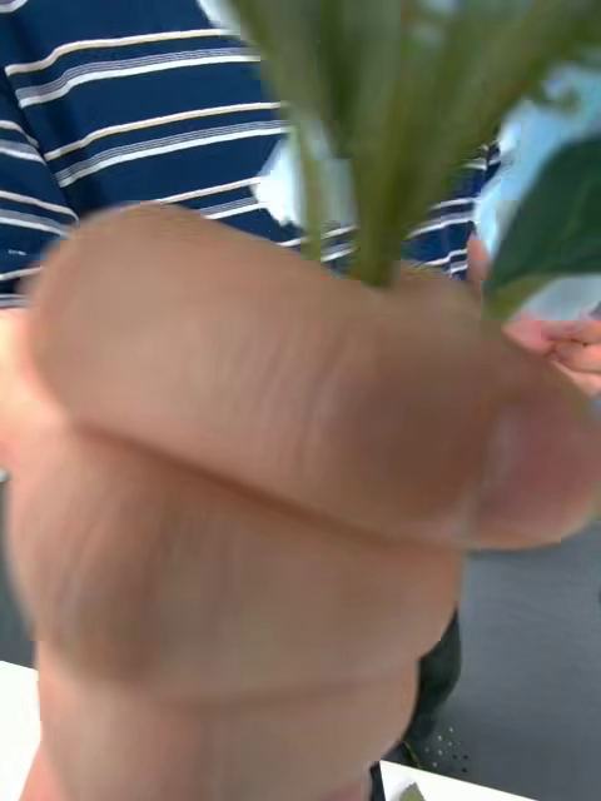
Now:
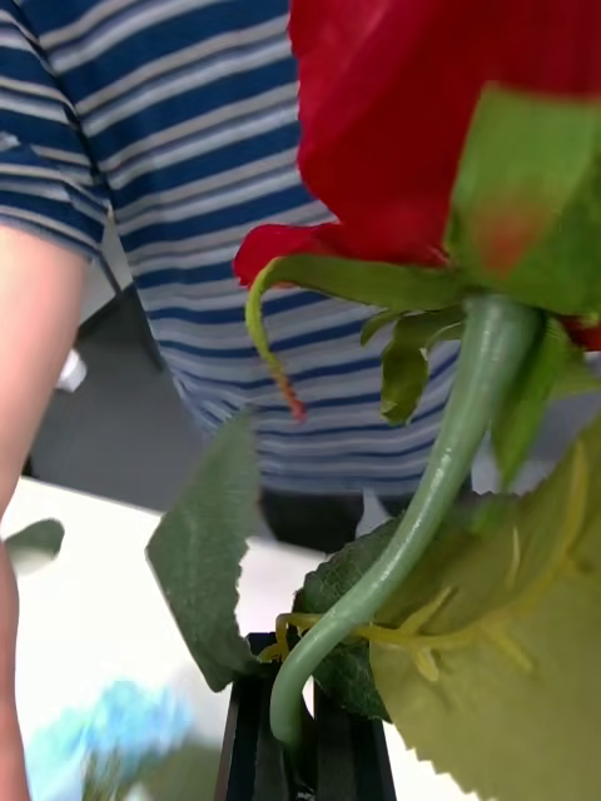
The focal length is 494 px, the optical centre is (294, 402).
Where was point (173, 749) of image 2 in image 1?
out of view
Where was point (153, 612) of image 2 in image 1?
out of view
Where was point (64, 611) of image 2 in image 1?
out of view
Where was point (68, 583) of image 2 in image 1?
out of view
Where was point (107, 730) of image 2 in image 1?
out of view
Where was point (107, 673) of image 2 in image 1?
out of view
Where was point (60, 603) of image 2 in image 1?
out of view
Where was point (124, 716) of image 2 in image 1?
out of view
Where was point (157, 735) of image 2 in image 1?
out of view
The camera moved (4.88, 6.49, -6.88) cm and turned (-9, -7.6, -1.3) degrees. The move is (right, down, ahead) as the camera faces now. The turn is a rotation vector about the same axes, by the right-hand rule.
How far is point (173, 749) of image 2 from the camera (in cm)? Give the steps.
In image 1: out of view, so can't triangulate
Depth: about 38.9 cm
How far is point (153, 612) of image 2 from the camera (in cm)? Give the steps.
In image 1: out of view, so can't triangulate
Depth: about 55.8 cm
